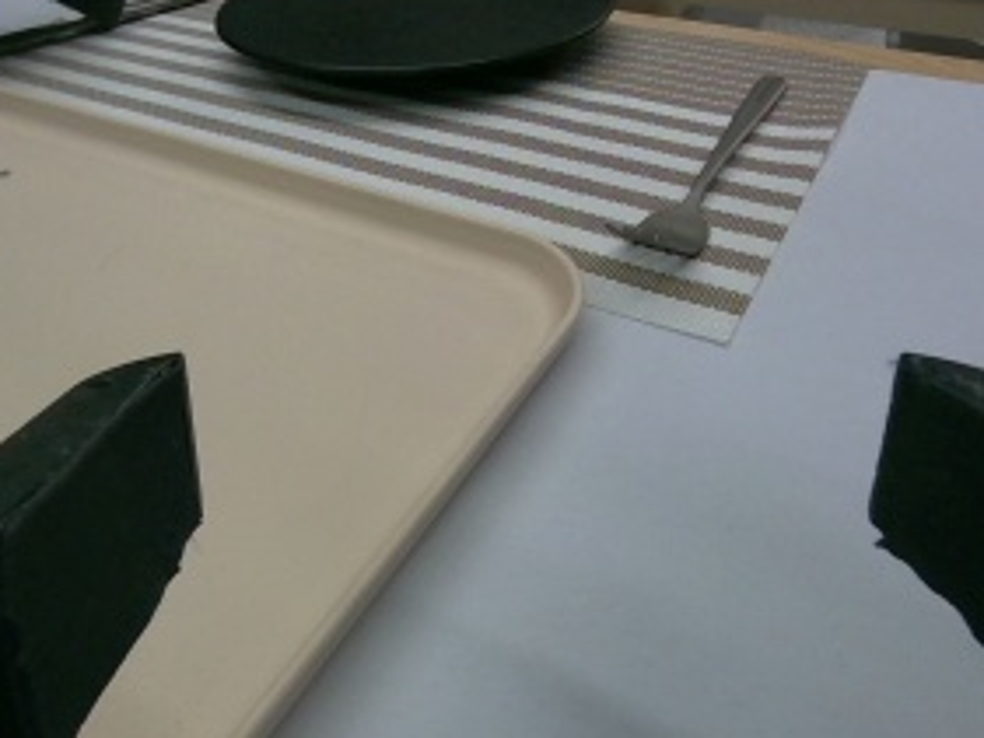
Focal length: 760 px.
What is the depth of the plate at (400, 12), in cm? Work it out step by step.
Physical size ≈ 20.3 cm
Edge pixels: (218, 12), (611, 12)
Size in the image = 611 − 218 = 393 px
Distance = focal length × physical size / size in the image = 760 × 20.3 / 393 = 39.3 cm
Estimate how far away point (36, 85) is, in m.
0.388
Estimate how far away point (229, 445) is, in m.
0.190
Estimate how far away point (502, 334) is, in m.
0.219
